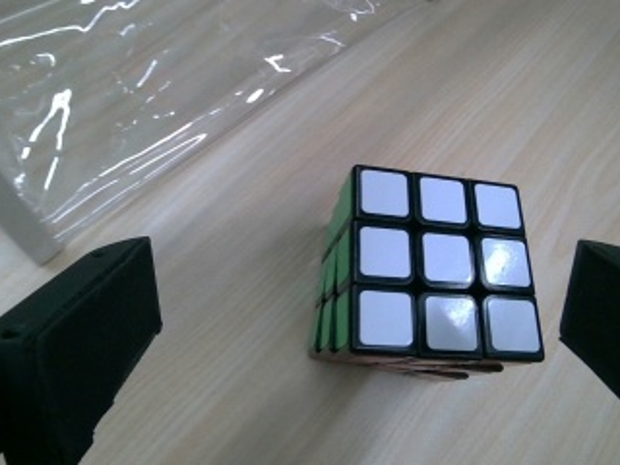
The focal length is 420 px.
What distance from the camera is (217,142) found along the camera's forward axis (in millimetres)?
189

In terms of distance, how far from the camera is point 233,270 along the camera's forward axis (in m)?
0.170

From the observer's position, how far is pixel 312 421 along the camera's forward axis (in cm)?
15.4

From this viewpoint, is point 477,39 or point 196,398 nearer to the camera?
point 196,398

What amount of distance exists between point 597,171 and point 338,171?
14.2cm

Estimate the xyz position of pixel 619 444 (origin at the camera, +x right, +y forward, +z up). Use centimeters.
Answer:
(12.7, 16.8, -8.7)

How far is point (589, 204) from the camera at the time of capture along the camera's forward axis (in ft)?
0.686

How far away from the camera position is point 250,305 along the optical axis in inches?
6.53

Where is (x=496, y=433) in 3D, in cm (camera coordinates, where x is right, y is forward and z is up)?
(7.4, 16.2, -7.9)

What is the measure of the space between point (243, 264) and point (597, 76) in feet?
0.776

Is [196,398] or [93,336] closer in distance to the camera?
[93,336]

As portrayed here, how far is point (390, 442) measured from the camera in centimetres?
15.5

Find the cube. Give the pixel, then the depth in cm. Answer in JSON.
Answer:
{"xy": [429, 264], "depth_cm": 12.0}

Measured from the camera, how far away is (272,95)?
0.203 m

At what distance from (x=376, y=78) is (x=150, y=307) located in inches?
6.82

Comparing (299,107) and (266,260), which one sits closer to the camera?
(266,260)

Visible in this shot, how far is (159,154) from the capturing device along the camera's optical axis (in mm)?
182

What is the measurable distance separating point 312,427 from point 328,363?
23 millimetres
